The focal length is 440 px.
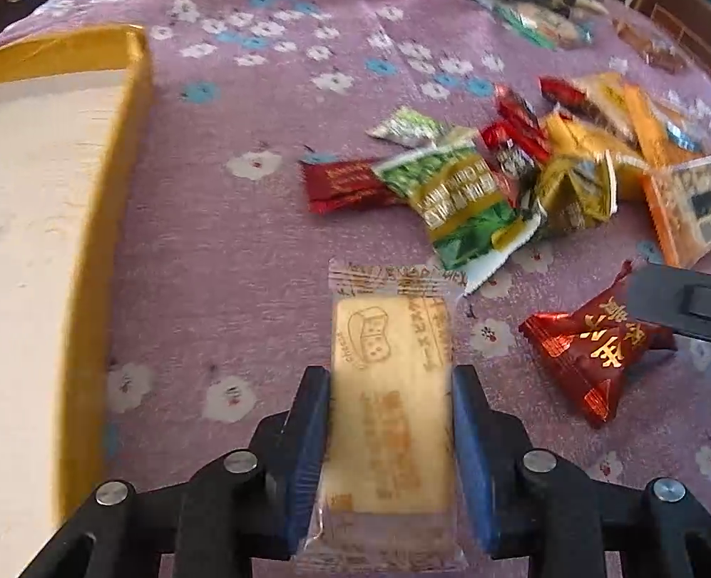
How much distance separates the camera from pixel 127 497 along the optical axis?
0.221ft

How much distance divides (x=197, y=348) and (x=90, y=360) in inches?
1.68

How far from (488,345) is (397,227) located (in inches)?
2.71

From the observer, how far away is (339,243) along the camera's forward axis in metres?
0.19

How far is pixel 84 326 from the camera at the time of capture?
12.1cm

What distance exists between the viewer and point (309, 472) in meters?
0.09

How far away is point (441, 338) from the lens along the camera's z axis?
12.0cm

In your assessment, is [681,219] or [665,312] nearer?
[665,312]

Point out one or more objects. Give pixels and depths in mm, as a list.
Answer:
- yellow-rimmed white tray [117,194]: 168 mm
- tan biscuit packet [389,411]: 111 mm
- floral purple tablecloth [239,297]: 171 mm

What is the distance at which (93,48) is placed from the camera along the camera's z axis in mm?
219

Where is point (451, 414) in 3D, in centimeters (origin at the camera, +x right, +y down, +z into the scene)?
(2.4, 3.3, 11.0)

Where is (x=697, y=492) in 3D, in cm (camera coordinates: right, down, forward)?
(14.8, 9.4, 13.5)

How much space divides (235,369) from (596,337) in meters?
0.14

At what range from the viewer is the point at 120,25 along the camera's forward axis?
0.702 ft

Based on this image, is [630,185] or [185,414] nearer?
[185,414]

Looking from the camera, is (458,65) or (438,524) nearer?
(438,524)

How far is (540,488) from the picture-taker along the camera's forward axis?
6.8 centimetres

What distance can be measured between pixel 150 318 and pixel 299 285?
0.06 metres
